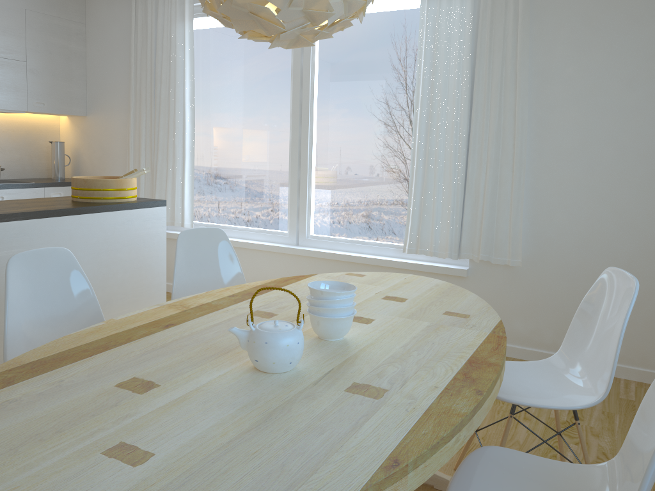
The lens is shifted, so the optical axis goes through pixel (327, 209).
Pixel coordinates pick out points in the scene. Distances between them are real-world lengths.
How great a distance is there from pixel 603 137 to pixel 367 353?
2.43 metres

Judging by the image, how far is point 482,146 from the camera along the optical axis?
3568 millimetres

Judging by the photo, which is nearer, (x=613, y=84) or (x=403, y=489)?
(x=403, y=489)

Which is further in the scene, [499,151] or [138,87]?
[138,87]

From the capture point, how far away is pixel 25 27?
15.6 feet

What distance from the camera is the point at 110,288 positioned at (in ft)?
10.7

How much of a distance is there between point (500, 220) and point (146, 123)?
3.11 meters

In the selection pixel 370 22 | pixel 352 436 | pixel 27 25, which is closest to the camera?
pixel 352 436

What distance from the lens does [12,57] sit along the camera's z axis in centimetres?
469

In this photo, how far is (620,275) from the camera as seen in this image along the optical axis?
2015mm

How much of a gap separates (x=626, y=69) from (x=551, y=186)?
0.78 meters

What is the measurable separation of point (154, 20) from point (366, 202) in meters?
2.43

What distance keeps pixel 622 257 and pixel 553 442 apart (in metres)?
1.28

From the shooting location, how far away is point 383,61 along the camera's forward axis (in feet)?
13.2

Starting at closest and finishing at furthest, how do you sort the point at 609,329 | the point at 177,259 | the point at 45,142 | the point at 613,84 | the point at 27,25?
the point at 609,329 < the point at 177,259 < the point at 613,84 < the point at 27,25 < the point at 45,142

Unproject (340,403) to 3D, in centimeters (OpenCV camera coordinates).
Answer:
(3, 43, 127)

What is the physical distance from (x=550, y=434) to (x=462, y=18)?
8.05ft

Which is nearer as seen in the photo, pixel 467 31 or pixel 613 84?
pixel 613 84

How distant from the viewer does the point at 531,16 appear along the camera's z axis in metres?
3.45

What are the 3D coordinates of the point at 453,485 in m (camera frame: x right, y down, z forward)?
(0.31, 0.69, 1.41)

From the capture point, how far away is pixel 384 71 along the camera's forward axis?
13.2 feet

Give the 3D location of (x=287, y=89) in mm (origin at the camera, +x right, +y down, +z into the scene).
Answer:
(-311, -940, 4410)

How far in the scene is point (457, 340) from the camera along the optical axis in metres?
1.73
